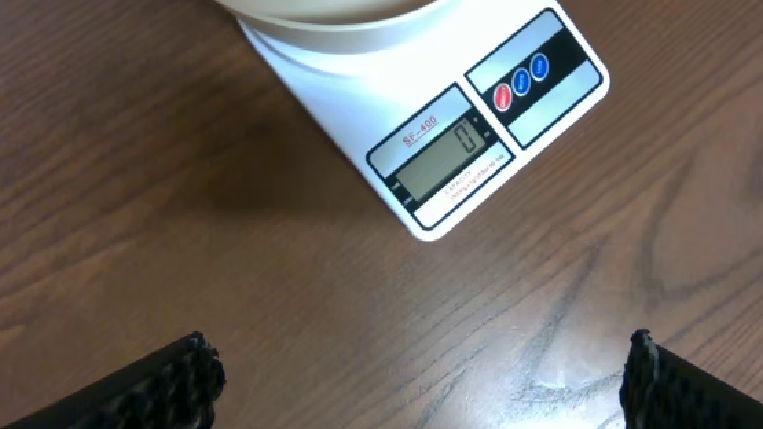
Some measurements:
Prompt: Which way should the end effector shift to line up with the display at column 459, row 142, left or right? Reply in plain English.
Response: Should be right.

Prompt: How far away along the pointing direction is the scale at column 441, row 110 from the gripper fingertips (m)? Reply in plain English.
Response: About 0.179 m, forward only.

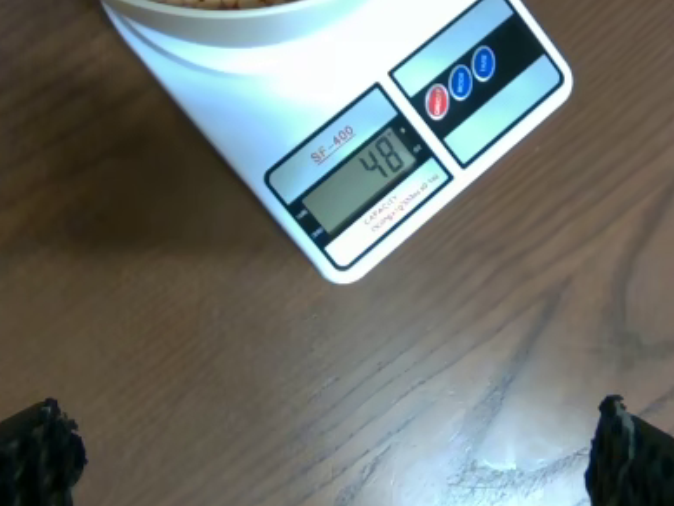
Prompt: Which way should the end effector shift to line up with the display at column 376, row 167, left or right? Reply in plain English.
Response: Should be right.

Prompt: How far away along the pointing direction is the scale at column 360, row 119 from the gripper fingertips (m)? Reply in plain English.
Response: About 0.179 m, forward only.

